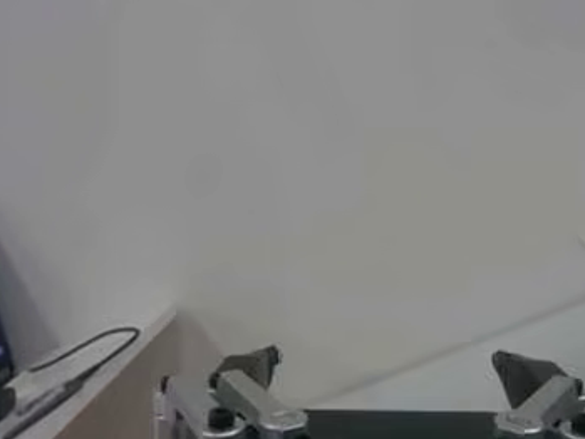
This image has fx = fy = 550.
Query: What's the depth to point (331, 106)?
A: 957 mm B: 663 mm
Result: B
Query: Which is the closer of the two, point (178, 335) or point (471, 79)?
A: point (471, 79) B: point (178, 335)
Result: A
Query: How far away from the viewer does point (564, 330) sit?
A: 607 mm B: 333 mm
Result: A
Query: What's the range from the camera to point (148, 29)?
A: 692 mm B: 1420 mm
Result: A
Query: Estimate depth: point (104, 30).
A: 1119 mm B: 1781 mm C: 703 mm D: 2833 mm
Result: C
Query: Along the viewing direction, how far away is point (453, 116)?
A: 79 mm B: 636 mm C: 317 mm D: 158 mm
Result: B
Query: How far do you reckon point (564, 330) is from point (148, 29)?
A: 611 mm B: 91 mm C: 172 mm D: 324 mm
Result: A
